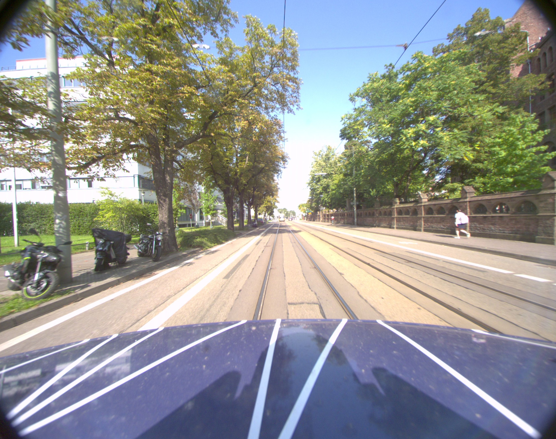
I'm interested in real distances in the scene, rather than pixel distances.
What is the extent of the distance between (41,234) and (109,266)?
20.6 m

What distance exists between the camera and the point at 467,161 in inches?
601

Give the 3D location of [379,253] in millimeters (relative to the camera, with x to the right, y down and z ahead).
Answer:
(4271, 1374, 8334)

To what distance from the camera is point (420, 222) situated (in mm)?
14772

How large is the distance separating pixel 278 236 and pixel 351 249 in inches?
310

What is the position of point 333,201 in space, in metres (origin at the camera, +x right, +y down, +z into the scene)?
(13.12, -4.82, 46.80)

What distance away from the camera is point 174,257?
8.67 metres

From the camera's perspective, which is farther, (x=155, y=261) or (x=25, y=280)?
(x=155, y=261)

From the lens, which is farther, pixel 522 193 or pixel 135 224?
pixel 135 224

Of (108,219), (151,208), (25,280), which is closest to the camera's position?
(25,280)

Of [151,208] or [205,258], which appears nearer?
[205,258]

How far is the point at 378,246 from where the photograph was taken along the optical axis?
1012 cm

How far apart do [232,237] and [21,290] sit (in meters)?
13.0

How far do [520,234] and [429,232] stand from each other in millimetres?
5344

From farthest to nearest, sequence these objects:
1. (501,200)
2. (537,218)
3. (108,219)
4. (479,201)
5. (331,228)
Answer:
(331,228), (108,219), (479,201), (501,200), (537,218)

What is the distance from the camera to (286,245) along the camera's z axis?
11.8 m

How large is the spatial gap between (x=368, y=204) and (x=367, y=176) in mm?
8531

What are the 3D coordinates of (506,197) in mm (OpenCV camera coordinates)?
(10779, -1164, 9250)

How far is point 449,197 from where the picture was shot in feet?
65.2

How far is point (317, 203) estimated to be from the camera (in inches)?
2427

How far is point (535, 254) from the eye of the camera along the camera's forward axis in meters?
6.93

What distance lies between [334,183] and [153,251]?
42.6m

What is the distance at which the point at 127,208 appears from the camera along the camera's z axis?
15.0 meters
